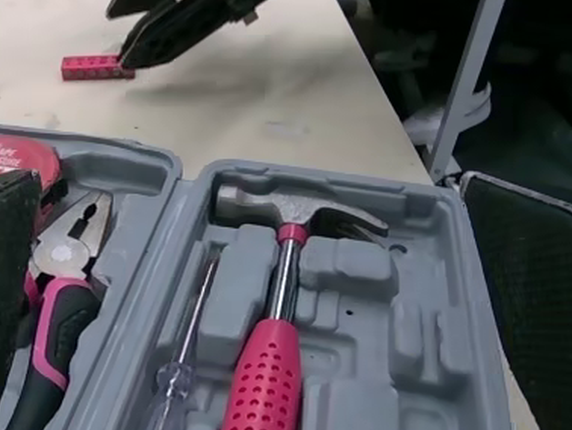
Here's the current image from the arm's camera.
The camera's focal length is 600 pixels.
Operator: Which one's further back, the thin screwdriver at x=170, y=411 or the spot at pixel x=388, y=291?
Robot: spot at pixel x=388, y=291
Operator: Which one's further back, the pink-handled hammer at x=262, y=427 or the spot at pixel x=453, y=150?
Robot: spot at pixel x=453, y=150
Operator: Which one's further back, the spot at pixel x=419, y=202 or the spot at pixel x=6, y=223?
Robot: spot at pixel x=419, y=202
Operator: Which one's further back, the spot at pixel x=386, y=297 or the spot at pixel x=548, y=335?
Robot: spot at pixel x=386, y=297
